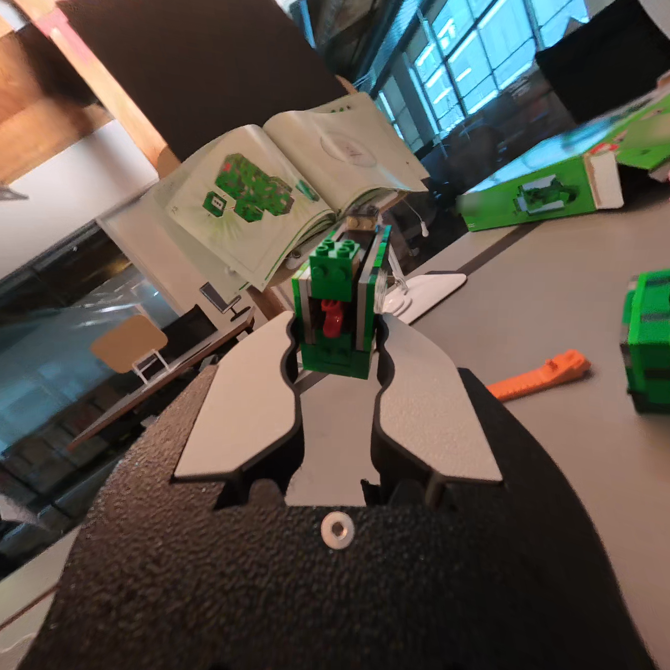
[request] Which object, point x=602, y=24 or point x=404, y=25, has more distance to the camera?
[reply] point x=404, y=25
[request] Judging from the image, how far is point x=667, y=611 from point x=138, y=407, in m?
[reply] 2.11
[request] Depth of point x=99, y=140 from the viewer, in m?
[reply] 3.01
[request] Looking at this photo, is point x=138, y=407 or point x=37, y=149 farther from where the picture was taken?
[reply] point x=37, y=149
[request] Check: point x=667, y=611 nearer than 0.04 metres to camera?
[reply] no
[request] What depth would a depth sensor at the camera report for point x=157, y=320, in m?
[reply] 3.66
